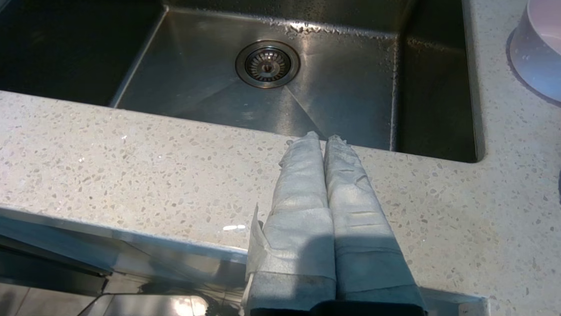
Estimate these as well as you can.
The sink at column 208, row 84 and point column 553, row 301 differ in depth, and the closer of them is point column 553, row 301.
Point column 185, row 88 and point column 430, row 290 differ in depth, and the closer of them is point column 430, row 290.
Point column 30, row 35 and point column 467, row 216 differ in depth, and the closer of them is point column 467, row 216.
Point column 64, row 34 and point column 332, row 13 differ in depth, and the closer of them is point column 64, row 34.
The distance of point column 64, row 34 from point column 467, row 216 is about 54.8 cm.
